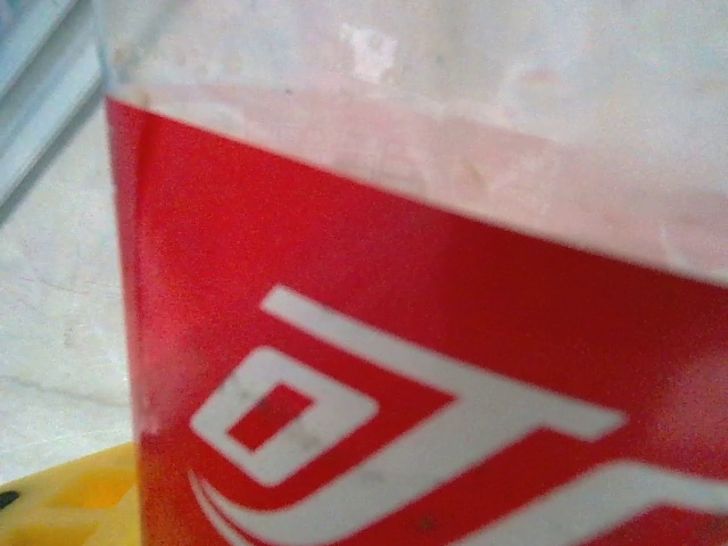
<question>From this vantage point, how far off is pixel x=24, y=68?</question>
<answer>14.8 centimetres</answer>
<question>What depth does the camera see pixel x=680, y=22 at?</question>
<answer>12.5 centimetres</answer>
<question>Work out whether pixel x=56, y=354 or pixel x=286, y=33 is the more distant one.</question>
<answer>Pixel x=56, y=354</answer>
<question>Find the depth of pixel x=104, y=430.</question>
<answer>15.6 centimetres</answer>
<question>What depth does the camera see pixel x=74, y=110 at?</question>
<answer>14.1 centimetres</answer>
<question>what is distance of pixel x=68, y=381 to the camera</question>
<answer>15.2 centimetres</answer>
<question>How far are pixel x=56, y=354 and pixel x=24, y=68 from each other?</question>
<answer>9.6 centimetres</answer>
